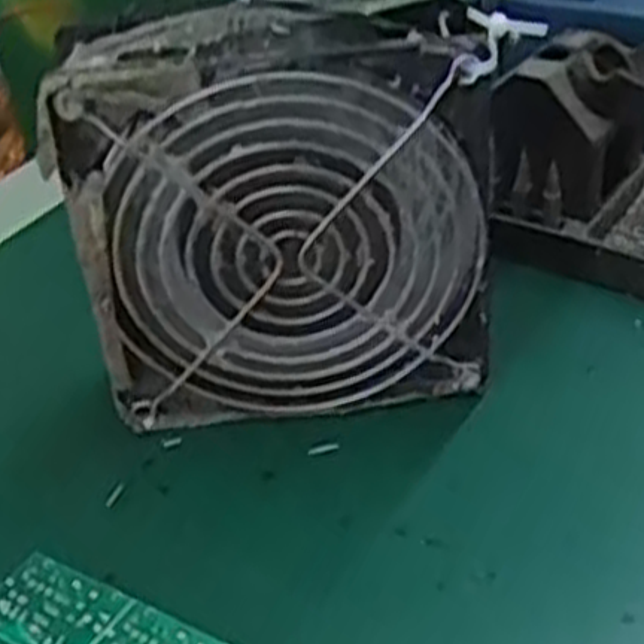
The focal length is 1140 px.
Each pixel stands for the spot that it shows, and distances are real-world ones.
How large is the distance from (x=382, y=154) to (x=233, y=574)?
12.5 centimetres

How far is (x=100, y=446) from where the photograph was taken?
1.185 feet

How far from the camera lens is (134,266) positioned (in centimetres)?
33.6

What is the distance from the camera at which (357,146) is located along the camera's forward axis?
12.48 inches

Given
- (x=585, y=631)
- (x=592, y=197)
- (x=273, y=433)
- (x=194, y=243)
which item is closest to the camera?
(x=585, y=631)

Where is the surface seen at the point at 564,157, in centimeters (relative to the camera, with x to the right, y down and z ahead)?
(8.7, -5.9, 41.0)

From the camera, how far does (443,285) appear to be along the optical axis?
347 millimetres

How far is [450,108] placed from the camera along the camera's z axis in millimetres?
319

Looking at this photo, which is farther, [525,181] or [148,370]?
[525,181]

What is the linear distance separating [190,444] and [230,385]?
2.3cm

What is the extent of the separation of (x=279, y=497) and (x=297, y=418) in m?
0.04

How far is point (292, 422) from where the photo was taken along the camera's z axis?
36.9 centimetres

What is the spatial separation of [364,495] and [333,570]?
0.03m

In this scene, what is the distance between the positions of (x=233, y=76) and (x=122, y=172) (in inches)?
1.60

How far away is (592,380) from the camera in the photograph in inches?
14.68

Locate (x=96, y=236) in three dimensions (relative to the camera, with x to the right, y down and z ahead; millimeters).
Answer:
(-63, -24, 325)

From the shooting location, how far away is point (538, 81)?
0.41 metres

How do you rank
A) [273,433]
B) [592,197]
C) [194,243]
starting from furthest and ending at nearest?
[592,197], [273,433], [194,243]

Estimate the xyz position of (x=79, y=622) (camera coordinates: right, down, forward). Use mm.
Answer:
(-62, 77, 292)

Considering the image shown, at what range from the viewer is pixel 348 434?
36.1 cm

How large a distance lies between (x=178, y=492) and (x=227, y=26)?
0.14 metres

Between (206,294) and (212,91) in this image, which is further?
(206,294)
